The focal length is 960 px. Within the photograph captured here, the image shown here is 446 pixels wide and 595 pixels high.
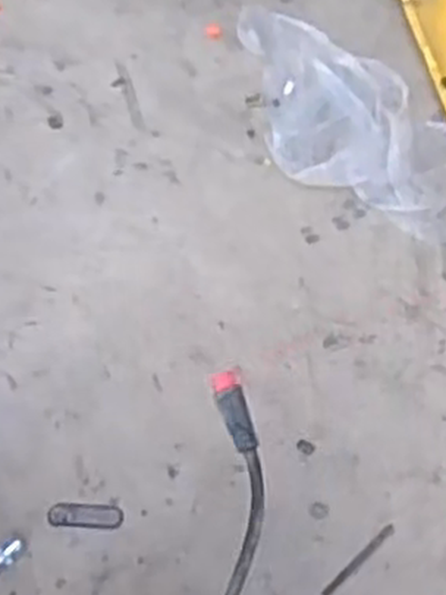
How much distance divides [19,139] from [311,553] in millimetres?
629

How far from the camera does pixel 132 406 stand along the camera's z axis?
98.8cm

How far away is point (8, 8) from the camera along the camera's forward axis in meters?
1.345

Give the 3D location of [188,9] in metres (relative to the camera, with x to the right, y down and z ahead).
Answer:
(-0.044, -0.383, 1.330)

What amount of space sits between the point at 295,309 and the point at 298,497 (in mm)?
220

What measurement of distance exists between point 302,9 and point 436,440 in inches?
25.85

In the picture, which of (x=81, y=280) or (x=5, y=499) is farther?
(x=81, y=280)

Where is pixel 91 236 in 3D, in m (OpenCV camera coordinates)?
(-0.148, -0.068, 1.122)

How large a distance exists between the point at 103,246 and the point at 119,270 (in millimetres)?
39

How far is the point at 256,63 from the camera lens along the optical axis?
4.123ft

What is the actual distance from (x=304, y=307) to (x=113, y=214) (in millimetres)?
256

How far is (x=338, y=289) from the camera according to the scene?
3.473 feet

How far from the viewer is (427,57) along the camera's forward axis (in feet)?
4.075

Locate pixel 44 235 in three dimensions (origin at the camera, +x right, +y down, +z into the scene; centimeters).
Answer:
(-20.1, -6.9, 112.7)

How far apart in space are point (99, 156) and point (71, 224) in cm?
10.5

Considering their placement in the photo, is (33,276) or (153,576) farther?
(33,276)

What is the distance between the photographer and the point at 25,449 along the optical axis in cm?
96.7

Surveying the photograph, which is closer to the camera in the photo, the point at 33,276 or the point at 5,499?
the point at 5,499

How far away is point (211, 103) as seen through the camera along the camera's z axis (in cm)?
122.5

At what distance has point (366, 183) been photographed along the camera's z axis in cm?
113.2

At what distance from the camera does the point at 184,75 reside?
1.254 metres
